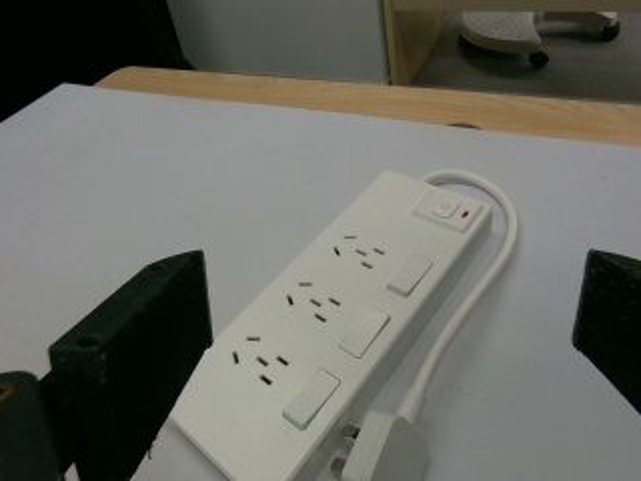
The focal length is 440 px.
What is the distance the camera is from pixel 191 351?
8.9 centimetres

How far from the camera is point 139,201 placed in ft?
1.295

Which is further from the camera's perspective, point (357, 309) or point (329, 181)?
point (329, 181)

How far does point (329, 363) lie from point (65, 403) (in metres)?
0.168

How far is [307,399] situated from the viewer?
8.24 inches

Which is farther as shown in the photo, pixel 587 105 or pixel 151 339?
pixel 587 105

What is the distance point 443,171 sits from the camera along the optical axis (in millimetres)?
330

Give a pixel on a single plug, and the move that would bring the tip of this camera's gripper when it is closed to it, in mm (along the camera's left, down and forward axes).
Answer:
[383, 451], offset (-9, 78, 65)

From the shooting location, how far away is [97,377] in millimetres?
63

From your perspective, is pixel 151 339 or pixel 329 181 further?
pixel 329 181

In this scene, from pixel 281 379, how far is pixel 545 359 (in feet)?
0.458

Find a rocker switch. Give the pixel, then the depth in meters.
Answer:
[313,397], 0.209 meters

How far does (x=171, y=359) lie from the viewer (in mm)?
81

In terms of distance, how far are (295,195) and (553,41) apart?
1.843 m

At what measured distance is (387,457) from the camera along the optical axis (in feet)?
0.583

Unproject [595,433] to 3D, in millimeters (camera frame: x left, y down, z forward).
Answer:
(-130, 91, 194)

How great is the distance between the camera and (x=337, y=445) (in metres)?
0.210

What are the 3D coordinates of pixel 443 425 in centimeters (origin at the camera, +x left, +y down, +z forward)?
(-6.2, 9.2, 21.2)

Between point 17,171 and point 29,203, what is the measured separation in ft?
0.242
